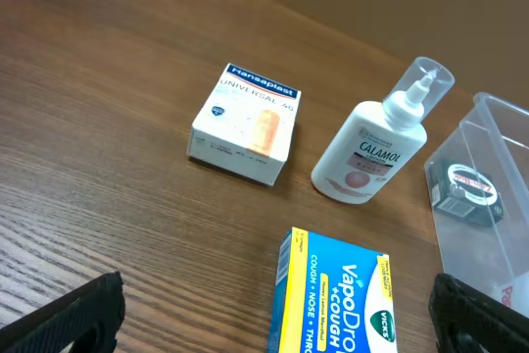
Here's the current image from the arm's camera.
With respect to the blue-yellow Vapo box at column 333, row 299, does the Calamol bottle appear down or up in the frame?
=> Up.
Closer to the gripper's fingertips: the container at column 527, row 156 or the white Hansaplast box at column 242, row 127?
=> The white Hansaplast box.
Does the gripper undershoot the blue-yellow Vapo box at column 333, row 299 with its fingertips when it advances 2 inches in its pointing direction? (yes/no)
=> Yes.
Which side of the image would the blue-yellow Vapo box at column 333, row 299 move toward on its way to the container at column 527, row 156, the left or the right?
=> Right.
To get the container at column 527, row 156 over to the Calamol bottle, would it have to go right or left in the image?
=> Left.
